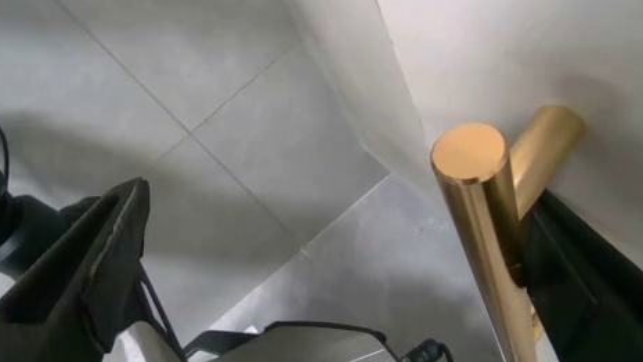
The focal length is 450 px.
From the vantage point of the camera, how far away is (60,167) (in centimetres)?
70.6

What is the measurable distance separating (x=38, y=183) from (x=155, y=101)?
0.234m

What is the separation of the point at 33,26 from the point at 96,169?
0.833 ft

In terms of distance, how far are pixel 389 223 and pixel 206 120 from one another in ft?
1.808

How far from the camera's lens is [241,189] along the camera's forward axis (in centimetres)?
95.6

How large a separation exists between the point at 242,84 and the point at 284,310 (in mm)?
638

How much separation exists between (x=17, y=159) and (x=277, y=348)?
1.688ft

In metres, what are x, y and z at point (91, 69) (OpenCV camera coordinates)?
(-0.337, -0.163, 0.639)

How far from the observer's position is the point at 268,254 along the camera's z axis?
1153 mm

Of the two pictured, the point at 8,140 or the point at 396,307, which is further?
the point at 396,307

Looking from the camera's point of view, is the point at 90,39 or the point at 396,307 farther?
the point at 396,307

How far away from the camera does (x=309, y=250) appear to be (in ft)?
4.034

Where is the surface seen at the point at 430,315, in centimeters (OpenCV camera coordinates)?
(23.6, 29.5, 98.5)

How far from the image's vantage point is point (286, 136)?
3.042ft

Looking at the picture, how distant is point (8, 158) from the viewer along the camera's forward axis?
64.5 centimetres

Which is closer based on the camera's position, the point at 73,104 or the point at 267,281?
the point at 73,104

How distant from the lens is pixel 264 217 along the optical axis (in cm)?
105.0

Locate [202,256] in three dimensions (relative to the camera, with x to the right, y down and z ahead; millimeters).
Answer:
(-280, 177, 1027)

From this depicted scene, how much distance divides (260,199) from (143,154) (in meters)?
0.305

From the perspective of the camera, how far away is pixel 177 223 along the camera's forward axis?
92.1cm

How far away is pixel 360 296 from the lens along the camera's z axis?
3.601ft
